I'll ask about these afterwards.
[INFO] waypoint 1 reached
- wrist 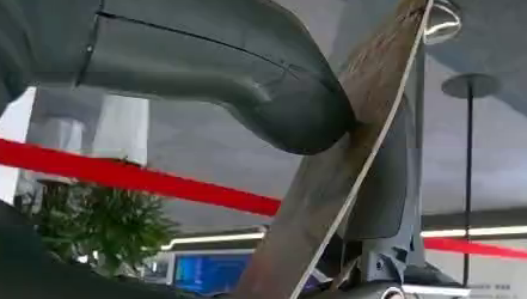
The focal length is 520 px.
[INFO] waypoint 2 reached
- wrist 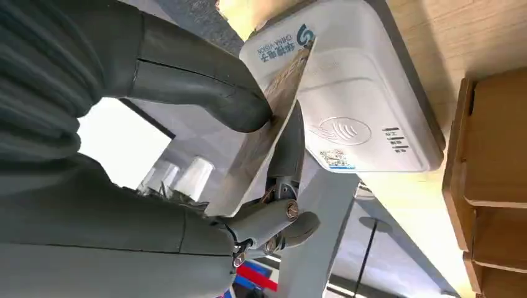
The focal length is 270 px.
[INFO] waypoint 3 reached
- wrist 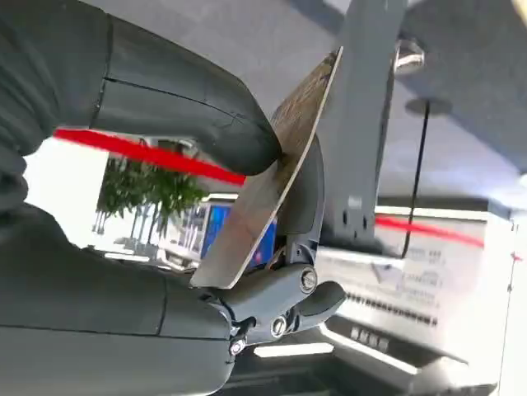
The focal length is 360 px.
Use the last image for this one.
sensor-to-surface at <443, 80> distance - 207 cm.
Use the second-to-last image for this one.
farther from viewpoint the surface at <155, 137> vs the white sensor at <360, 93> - The surface at <155, 137>.
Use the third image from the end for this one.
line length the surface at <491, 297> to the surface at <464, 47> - 388 cm.
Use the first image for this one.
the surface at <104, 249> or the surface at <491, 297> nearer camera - The surface at <104, 249>.
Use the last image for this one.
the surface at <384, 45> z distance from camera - 137 cm.
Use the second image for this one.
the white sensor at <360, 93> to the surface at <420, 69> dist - 4 cm.
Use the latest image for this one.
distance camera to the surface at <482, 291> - 482 cm.
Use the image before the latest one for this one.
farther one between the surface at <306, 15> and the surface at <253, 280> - The surface at <253, 280>.
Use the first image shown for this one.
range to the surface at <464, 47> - 222 cm.
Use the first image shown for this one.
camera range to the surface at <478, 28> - 207 cm.
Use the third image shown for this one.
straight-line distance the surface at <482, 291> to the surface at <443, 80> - 392 cm.
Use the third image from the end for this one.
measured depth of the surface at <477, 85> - 255 cm.
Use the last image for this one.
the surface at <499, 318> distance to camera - 493 cm.
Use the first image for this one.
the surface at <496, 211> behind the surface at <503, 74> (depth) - 306 cm.
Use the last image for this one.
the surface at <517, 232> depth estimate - 510 cm.
